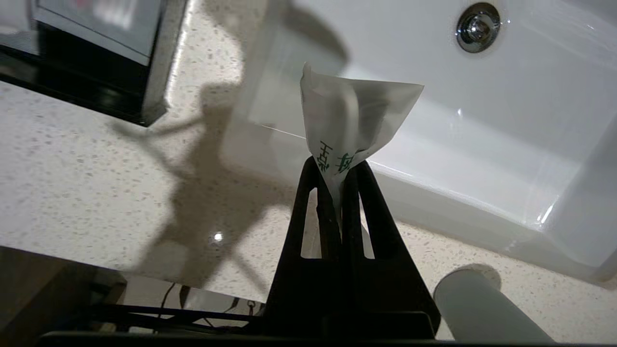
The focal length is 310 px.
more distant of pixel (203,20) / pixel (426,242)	pixel (426,242)
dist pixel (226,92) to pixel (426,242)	233 mm
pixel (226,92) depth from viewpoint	239 mm
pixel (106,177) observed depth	249 mm
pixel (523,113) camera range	416 mm
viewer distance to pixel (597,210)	419 mm
